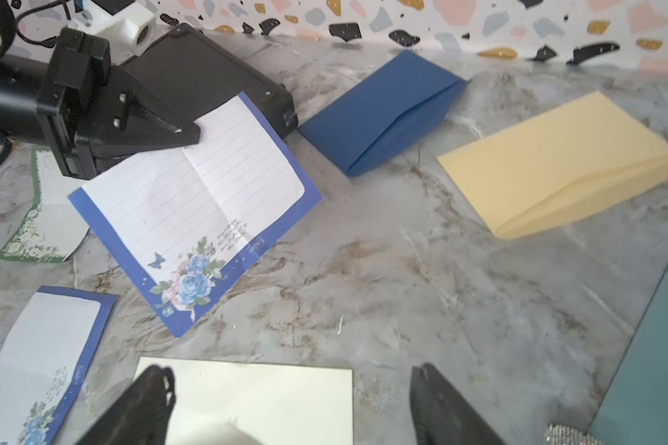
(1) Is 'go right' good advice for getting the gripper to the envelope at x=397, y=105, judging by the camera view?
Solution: yes
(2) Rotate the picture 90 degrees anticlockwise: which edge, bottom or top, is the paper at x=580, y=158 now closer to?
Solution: top
